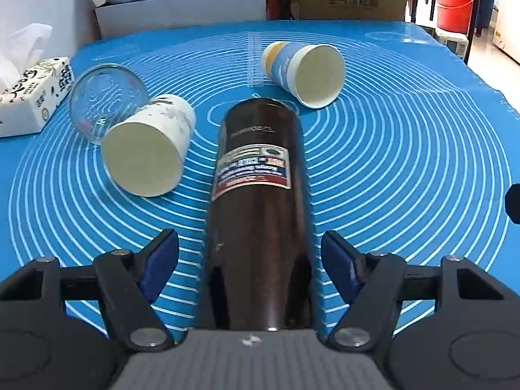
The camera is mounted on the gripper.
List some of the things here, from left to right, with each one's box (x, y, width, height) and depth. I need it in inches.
clear glass cup: [69, 63, 79, 82]; 14.3 in
white paper cup: [101, 94, 95, 103]; 10.0 in
dark glass bottle: [197, 99, 117, 232]; 6.0 in
white paper cup: [262, 41, 83, 68]; 13.6 in

